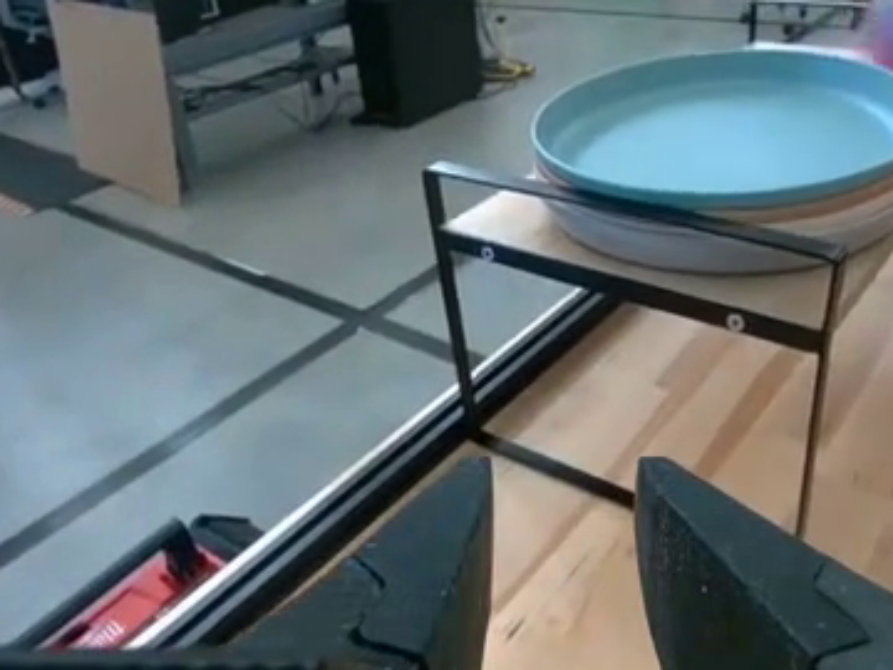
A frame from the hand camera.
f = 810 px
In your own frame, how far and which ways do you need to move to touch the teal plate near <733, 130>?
Looks like 10.9 centimeters right, 2.3 centimeters up and 33.4 centimeters forward.

